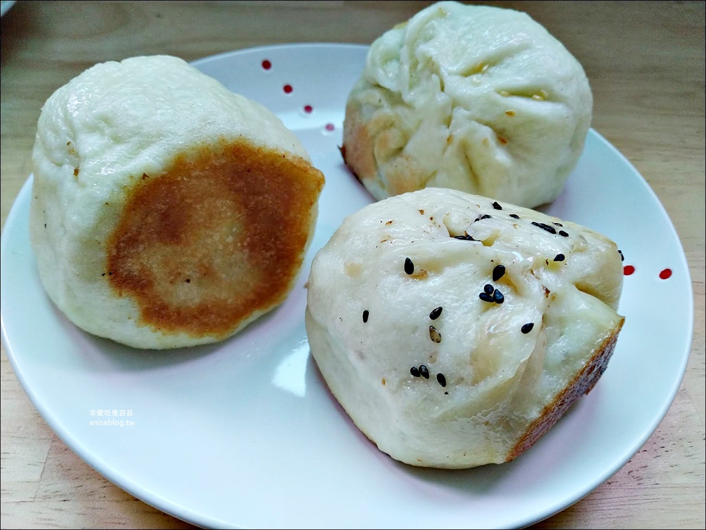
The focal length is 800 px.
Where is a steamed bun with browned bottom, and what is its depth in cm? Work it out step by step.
Position in the image: (461, 324)
Edges: (308, 335), (619, 315)
Size in pixels = √((619 - 308)² + (335 - 315)²) = 312 px
Physical size ≈ 6.5 cm
Distance = focal length × physical size / size in pixels = 800 × 6.5 / 312 = 16.7 cm
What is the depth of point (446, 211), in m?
0.179
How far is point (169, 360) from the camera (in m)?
0.193
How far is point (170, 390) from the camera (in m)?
0.186
